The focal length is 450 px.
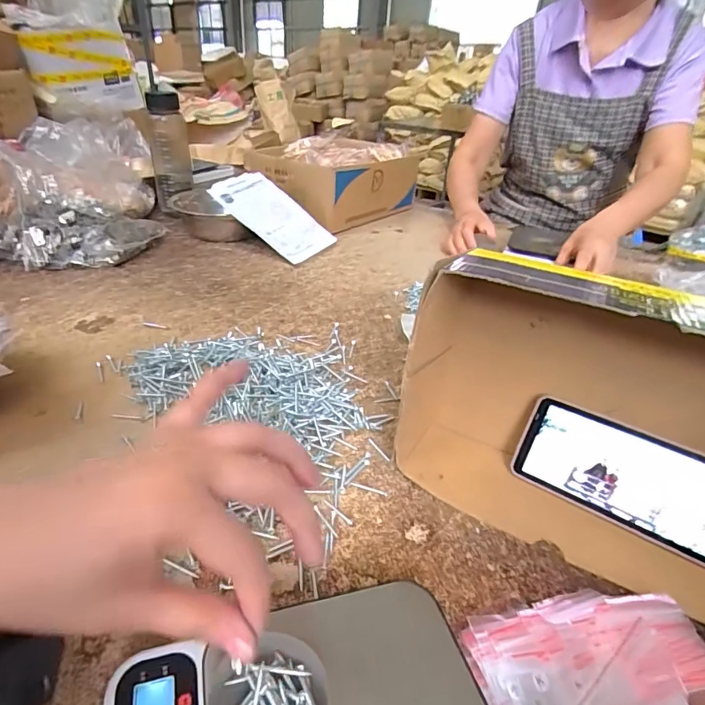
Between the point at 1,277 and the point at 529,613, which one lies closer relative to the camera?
the point at 529,613

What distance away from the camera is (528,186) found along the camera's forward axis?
3.647ft

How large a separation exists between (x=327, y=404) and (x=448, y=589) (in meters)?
0.204

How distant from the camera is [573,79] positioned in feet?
3.147

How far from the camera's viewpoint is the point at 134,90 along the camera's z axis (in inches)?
56.91

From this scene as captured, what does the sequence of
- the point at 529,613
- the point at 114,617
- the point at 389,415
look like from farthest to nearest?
the point at 389,415, the point at 529,613, the point at 114,617

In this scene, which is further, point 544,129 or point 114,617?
point 544,129

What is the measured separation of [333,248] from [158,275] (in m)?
0.330

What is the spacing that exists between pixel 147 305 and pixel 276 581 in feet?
1.565

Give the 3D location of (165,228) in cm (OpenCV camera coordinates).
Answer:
(-38.2, -25.1, 89.1)

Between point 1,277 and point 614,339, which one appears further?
point 1,277

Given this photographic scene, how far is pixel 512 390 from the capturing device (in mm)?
411

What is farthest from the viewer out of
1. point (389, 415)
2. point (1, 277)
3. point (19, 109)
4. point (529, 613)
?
point (19, 109)

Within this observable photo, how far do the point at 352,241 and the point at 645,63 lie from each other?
0.644 metres

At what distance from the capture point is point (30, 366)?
49.3cm

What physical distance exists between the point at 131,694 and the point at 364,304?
546mm

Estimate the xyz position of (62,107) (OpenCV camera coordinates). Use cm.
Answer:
(-87.4, -73.4, 130.7)

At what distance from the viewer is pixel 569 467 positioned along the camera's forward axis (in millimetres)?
384

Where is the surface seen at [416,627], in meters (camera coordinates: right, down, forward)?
(0.037, 0.161, 0.259)

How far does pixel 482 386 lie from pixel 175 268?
569 mm

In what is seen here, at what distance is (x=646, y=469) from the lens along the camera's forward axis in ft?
1.179

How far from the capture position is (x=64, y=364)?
50.4 cm

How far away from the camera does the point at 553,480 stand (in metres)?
0.390
